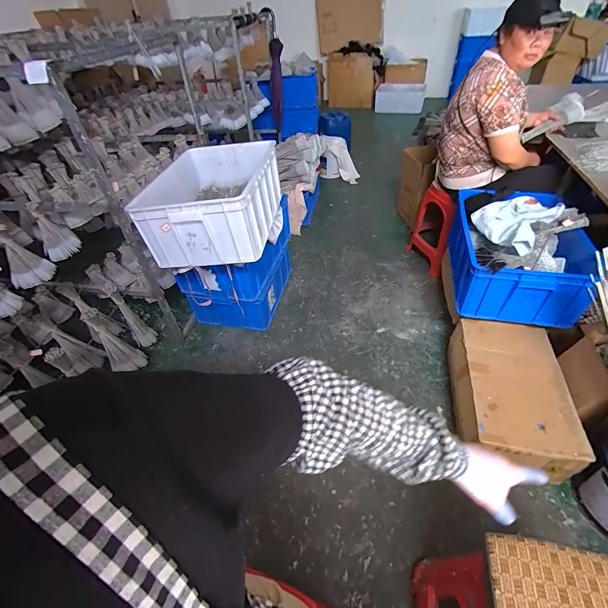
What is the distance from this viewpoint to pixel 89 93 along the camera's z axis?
6.593 ft

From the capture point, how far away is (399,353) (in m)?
1.474

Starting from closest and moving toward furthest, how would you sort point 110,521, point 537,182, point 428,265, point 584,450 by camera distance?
point 110,521, point 584,450, point 537,182, point 428,265

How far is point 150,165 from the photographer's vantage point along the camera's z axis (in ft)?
4.192

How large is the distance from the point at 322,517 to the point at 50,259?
1.210 metres

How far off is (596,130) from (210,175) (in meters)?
1.667

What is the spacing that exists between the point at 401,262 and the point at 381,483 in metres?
1.199

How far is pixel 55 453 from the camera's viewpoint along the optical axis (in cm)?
15.6

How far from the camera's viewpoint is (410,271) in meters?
1.839

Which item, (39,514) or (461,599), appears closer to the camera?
(39,514)

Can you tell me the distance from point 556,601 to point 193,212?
112.9 centimetres

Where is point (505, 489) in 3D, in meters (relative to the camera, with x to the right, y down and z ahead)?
(0.291, 0.267, 0.474)

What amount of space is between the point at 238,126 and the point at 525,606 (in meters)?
2.401

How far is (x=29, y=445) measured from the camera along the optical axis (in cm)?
15.5

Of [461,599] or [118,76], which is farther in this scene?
[118,76]

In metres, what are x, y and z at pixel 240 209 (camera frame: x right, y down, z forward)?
(-0.193, -0.286, 1.000)

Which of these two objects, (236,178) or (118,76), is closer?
(236,178)

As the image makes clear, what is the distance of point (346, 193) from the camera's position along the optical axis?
2.416 meters

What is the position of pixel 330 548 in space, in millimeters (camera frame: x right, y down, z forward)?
(78, 731, 984)

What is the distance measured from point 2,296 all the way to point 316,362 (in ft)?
3.225

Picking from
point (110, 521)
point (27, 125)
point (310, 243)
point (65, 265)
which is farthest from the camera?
point (310, 243)

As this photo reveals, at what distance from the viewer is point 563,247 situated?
1.237 meters

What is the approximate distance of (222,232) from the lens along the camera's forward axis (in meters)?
1.041
